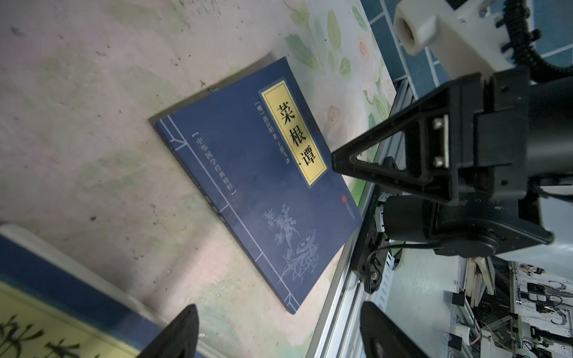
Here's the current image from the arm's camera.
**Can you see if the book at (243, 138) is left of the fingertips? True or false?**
True

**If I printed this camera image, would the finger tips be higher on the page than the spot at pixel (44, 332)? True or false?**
True.

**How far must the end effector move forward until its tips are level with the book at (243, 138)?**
About 11 centimetres along the axis.

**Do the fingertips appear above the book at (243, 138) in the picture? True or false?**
False.

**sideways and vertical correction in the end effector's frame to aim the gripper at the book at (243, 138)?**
Move 3 centimetres to the left and 5 centimetres up.

